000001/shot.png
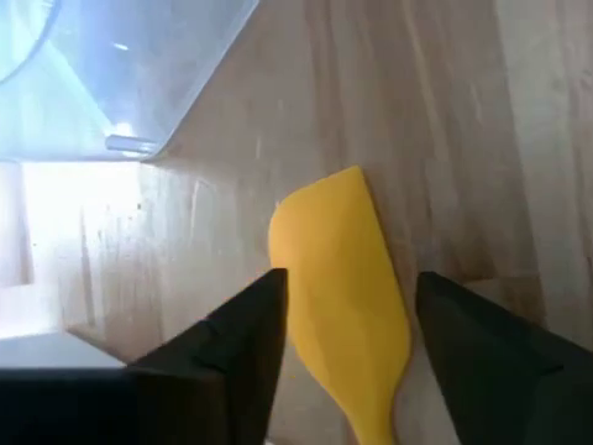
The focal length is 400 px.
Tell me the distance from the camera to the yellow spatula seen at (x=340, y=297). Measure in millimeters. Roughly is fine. 98 mm.
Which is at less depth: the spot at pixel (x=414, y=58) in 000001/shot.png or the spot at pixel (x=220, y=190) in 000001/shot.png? The spot at pixel (x=414, y=58) in 000001/shot.png.
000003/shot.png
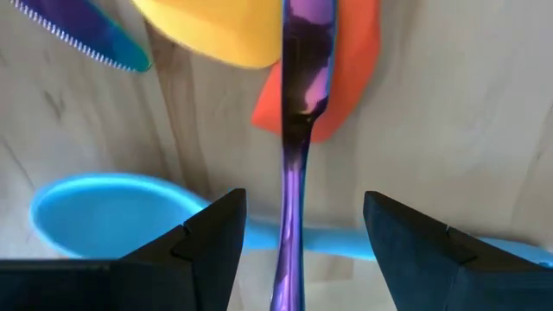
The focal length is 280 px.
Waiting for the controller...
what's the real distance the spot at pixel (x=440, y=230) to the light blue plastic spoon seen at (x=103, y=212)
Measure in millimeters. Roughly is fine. 146 mm.
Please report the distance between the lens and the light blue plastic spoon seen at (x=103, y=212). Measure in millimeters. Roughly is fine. 138 mm.
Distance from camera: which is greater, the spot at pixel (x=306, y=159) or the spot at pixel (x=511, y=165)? The spot at pixel (x=511, y=165).
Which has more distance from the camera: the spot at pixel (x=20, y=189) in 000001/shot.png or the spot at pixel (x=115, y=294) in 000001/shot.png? The spot at pixel (x=20, y=189) in 000001/shot.png.
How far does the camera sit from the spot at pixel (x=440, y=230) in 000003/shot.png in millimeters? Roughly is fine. 72 mm.
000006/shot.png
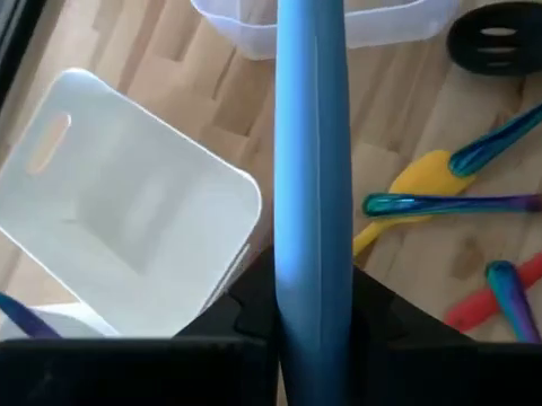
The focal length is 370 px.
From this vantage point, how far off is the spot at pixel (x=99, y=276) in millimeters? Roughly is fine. 288 mm.
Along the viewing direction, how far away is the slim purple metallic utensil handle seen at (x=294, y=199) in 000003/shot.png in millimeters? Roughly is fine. 125 mm.
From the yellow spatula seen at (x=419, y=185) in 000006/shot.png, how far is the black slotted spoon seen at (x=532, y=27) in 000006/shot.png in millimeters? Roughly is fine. 134 mm.
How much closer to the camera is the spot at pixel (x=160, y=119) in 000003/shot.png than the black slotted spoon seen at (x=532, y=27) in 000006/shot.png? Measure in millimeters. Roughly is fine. 134 mm.
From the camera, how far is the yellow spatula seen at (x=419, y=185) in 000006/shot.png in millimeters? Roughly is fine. 278 mm.
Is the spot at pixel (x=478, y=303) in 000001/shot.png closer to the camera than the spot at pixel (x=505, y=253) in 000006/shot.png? Yes.
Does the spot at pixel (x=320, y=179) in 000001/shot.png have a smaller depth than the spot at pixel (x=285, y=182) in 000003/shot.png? Yes.
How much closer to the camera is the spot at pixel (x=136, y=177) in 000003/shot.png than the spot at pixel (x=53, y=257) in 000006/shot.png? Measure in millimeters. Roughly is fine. 151 mm.
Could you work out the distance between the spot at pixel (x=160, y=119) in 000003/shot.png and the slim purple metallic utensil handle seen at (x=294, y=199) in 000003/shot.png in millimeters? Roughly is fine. 71 mm.
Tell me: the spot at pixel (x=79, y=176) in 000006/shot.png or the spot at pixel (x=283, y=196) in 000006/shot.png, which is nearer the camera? The spot at pixel (x=283, y=196) in 000006/shot.png.
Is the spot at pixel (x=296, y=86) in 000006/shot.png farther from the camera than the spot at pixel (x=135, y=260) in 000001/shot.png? No.
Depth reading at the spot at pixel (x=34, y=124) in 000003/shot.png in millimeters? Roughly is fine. 128 mm.
